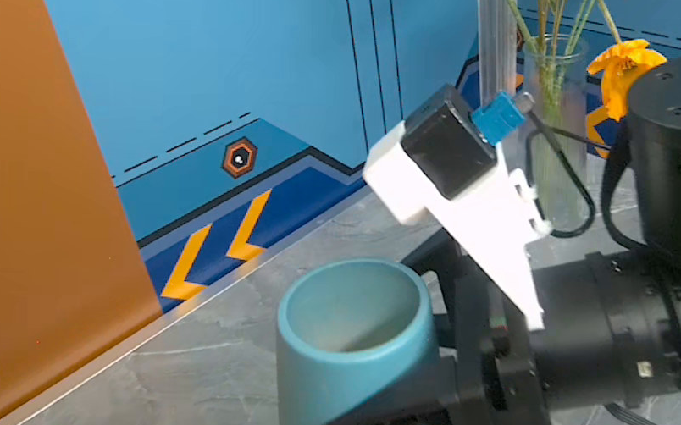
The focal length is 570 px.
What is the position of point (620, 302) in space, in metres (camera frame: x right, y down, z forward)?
(0.113, 0.033, 0.226)

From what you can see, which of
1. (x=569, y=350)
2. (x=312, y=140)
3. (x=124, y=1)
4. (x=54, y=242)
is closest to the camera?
(x=569, y=350)

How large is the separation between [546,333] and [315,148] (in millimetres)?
536

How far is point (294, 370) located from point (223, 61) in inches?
16.88

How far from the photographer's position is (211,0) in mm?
575

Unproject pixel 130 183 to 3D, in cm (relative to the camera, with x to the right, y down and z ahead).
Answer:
(-21.0, -3.1, 59.8)

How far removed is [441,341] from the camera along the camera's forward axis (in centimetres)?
26.4

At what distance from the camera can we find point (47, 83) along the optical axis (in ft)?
1.684

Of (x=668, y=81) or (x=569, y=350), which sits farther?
(x=569, y=350)

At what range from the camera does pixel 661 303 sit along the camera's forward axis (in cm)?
22.1

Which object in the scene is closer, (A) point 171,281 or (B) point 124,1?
(B) point 124,1

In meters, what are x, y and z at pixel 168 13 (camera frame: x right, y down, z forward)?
(-0.166, -0.184, 0.553)

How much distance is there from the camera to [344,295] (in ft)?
0.968

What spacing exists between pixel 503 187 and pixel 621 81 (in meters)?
0.174

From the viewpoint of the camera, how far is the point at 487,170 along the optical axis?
0.701ft

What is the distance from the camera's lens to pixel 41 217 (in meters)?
0.556

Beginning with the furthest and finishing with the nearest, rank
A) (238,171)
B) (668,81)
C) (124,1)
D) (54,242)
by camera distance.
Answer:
(238,171), (54,242), (124,1), (668,81)

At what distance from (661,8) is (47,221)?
28.56 inches

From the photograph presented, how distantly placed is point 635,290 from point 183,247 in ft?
1.744

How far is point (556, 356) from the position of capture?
0.228 metres

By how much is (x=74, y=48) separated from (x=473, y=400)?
464mm

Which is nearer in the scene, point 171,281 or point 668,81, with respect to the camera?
point 668,81

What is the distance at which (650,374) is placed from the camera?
0.731ft
